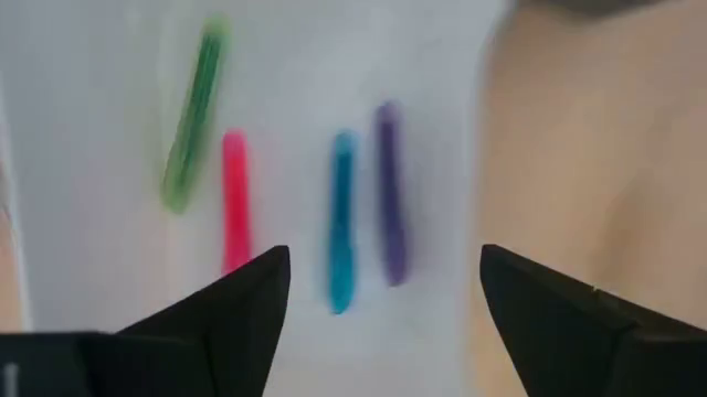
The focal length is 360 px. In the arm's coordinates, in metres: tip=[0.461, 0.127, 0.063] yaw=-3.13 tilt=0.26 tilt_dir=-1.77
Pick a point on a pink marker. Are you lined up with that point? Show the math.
Pink marker: at (236, 211)
Spot straight below the gripper: (370, 227)
Error right in the image ≈ -0.064 m
Error up in the image ≈ 0.009 m
Image right, in the arm's axes = (cos(yaw), sin(yaw)) = (cos(-3.13), sin(-3.13)) = (-1.000, -0.012)
Image up, in the arm's axes = (-sin(yaw), cos(yaw)) = (0.012, -1.000)
Move = error right × image right + error up × image up = -0.064 × (-1.000, -0.012) + 0.009 × (0.012, -1.000) = (0.064, -0.008) m
Goal = tip + move = (0.461, 0.127) + (0.064, -0.008) = (0.525, 0.119) m
Length of the move = √(0.064² + (-0.008)²) = 0.064 m
Lined up (within 0.02 m)? 0.064 ≥ 0.02, so no
